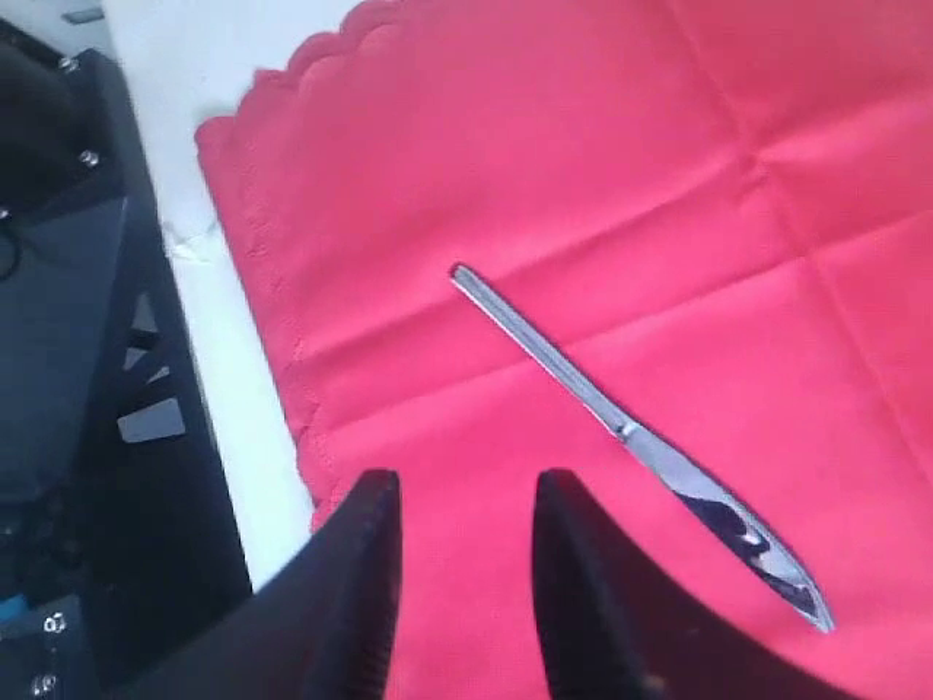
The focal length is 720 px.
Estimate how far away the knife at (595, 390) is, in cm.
29.9
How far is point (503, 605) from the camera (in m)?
0.311
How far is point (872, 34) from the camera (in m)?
0.316
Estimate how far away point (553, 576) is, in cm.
10.0
